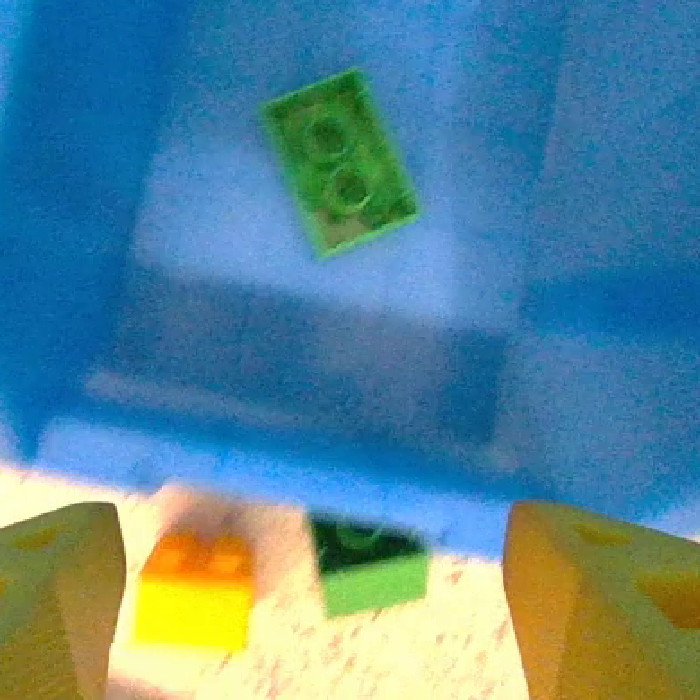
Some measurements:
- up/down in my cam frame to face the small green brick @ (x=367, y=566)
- Down.
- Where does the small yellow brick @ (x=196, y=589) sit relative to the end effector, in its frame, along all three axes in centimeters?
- 3.0 cm left, 8.6 cm down and 6.3 cm forward.
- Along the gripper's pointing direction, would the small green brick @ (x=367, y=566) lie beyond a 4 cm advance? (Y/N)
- Y.
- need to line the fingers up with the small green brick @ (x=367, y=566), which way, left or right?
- Right.
